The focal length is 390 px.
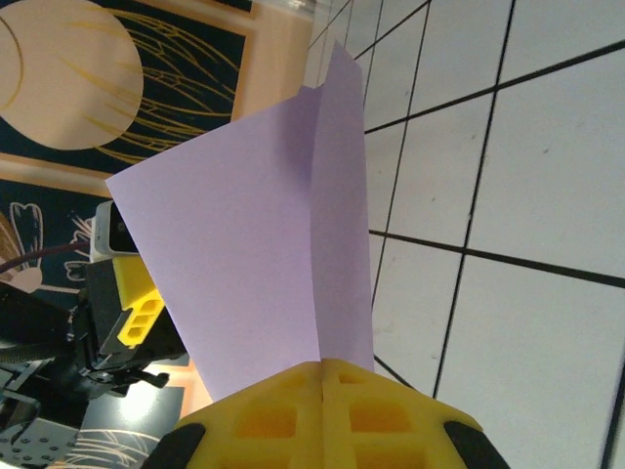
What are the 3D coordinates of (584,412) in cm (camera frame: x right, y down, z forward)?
(11.1, 7.1, 15.6)

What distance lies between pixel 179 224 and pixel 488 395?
0.596 ft

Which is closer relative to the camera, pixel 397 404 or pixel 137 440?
pixel 397 404

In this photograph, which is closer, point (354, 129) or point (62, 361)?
point (354, 129)

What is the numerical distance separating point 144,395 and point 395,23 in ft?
2.451

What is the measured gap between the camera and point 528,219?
0.641ft

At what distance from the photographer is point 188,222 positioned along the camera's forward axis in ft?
0.371

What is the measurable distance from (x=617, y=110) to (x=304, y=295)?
15.6 cm

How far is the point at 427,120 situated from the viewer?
29.6cm

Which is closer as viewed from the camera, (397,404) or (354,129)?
(397,404)

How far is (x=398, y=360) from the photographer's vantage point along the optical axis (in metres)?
0.283

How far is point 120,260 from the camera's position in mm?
239

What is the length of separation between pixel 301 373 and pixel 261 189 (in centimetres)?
5.5

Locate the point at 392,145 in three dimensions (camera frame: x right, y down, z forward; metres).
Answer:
(0.071, -0.084, 0.345)

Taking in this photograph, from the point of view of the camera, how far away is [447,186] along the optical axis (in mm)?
261

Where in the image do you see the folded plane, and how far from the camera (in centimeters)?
[264,234], 11.7 centimeters

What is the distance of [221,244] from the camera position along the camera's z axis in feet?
0.380

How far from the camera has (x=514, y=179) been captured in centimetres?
20.8
